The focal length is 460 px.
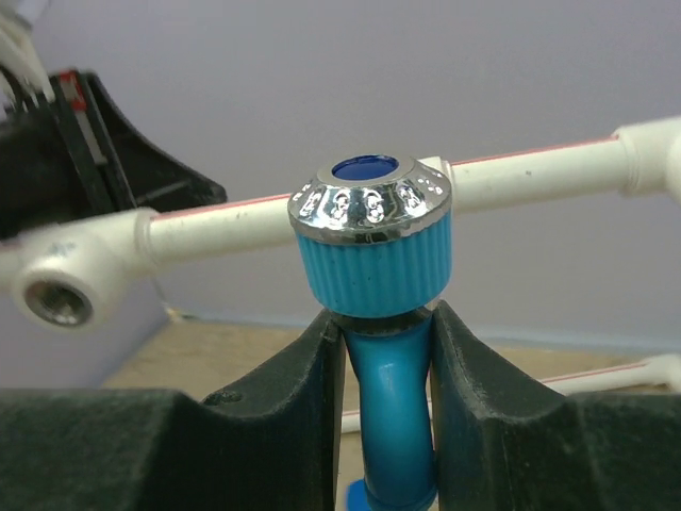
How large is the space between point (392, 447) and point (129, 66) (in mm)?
751

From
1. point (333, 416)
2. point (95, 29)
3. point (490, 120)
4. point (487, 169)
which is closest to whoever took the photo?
point (333, 416)

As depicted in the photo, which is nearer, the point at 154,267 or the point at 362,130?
the point at 154,267

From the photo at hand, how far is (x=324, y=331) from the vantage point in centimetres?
11.3

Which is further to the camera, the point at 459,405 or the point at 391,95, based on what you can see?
the point at 391,95

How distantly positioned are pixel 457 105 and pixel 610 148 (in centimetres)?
36.4

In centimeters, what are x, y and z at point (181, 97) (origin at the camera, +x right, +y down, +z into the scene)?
(-22.8, -22.9, 70.1)

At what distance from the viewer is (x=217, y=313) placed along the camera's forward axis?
3.035 feet

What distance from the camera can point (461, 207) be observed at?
8.28 inches

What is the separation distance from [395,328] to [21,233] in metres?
0.24

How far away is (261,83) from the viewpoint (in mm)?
635

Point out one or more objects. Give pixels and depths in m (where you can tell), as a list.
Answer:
- chrome ring (370, 202)
- white plastic pipes (540, 170): 0.205 m
- light-blue plastic water faucet (375, 272)

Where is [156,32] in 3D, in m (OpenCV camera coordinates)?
(-0.247, -0.303, 0.661)

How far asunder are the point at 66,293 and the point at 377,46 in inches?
17.42

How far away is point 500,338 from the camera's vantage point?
0.67 meters

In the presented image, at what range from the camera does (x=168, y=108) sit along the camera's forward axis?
2.362ft

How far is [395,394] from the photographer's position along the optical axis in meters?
0.11

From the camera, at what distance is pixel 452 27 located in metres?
0.49
